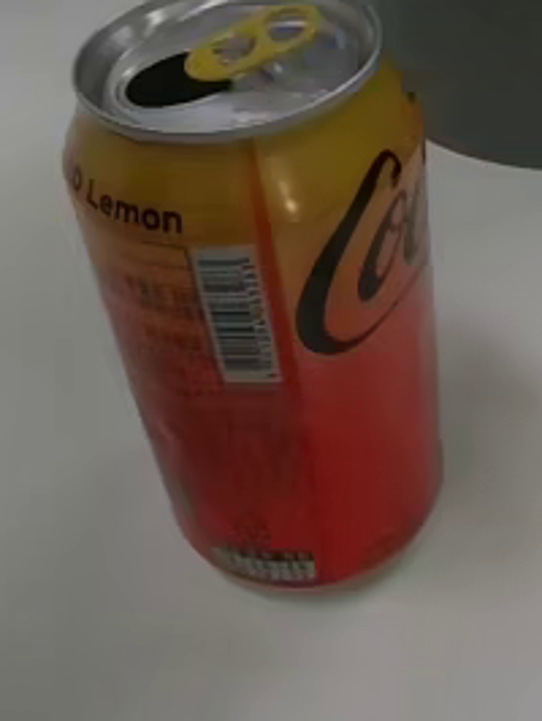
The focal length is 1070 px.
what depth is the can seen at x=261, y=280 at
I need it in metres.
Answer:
0.18 m
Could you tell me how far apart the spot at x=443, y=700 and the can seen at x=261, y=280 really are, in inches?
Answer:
4 in
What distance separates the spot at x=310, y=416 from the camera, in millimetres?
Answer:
203 mm
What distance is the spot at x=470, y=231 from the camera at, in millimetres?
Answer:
336 mm
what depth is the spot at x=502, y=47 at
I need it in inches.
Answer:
13 in
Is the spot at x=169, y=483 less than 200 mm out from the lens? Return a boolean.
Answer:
false
